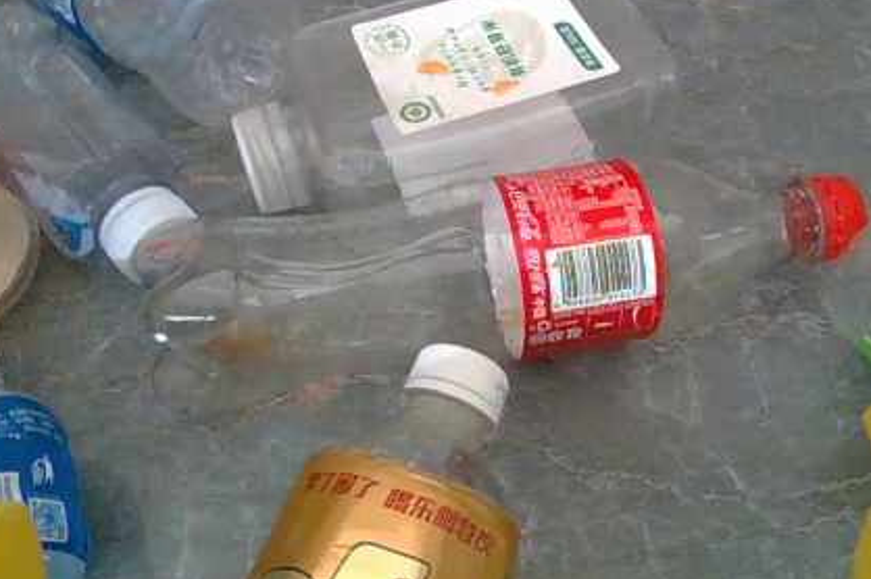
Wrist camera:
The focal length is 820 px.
Which sideways move, left or right, gets the gripper away from the red-labelled bottle at (574, 263)? left
Work out the camera-relative left/right, up/down and forward/back move that takes the gold-labelled bottle at (386, 573) to the spot where the red-labelled bottle at (574, 263) is. [inches] Positive means right and up and forward. [+2.1, +2.8, +2.3]
